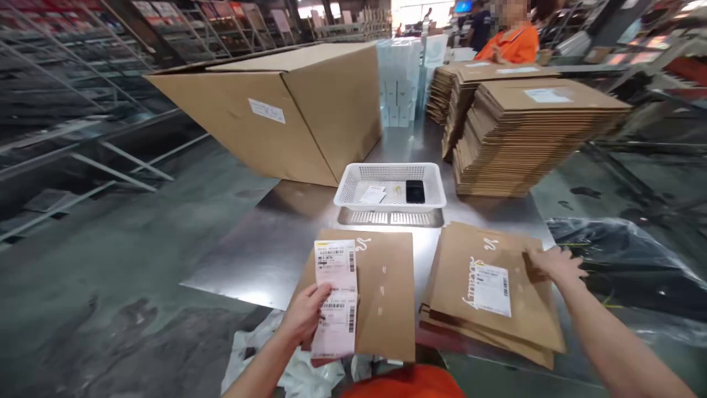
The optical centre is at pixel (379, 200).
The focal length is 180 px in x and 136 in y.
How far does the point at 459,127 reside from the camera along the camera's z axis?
2.442 feet

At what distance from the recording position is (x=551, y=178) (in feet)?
5.900

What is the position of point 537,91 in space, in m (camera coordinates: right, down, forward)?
(0.421, -0.385, 0.467)

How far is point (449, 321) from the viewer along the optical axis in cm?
40.1

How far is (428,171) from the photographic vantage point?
757 millimetres

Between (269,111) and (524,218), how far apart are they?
3.230ft

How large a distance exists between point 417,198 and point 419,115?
47.84 inches

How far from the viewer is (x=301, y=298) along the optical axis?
12.98 inches

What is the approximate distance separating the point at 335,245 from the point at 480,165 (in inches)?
22.47

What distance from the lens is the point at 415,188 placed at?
800 mm

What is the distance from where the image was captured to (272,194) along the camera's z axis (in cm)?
91.7

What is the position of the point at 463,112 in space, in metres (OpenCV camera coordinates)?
(0.336, -0.466, 0.703)

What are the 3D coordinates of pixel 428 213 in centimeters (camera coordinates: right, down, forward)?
(19.9, 6.9, 71.1)

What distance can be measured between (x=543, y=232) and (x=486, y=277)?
372mm

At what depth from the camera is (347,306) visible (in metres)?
0.337

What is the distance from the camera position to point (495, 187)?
0.692 meters
